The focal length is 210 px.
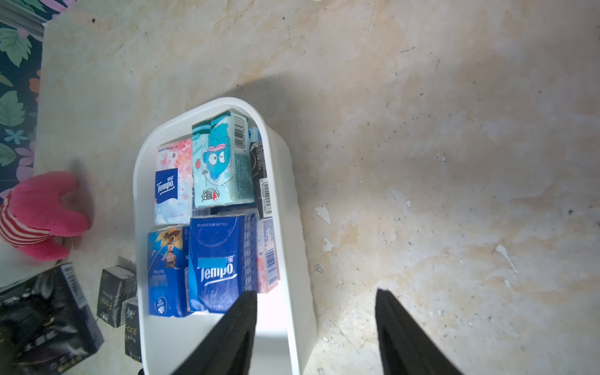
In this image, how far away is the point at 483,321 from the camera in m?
0.16

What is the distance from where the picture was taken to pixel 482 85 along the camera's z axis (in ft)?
0.54

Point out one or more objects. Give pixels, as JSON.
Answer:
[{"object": "edge-standing black pack", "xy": [262, 182]}]

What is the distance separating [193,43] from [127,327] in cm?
35.6

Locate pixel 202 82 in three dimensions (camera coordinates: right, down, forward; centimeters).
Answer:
(-13.8, -12.5, 27.7)

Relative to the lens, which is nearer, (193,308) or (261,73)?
(193,308)

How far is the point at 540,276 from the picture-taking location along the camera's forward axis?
146 millimetres

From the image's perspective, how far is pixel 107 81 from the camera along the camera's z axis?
1.185ft

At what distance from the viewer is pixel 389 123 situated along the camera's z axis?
0.19m

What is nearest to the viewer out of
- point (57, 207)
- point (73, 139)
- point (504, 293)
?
point (504, 293)

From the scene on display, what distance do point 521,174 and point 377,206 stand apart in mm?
103

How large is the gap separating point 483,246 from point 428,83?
0.13 m

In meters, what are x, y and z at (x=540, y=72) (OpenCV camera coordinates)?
(0.172, -0.076, 0.153)

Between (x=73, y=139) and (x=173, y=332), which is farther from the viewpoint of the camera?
(x=73, y=139)

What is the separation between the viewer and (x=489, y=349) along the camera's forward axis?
0.15 metres

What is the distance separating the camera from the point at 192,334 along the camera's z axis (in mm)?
224

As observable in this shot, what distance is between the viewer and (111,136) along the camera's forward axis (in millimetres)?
347

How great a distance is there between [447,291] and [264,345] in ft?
0.60
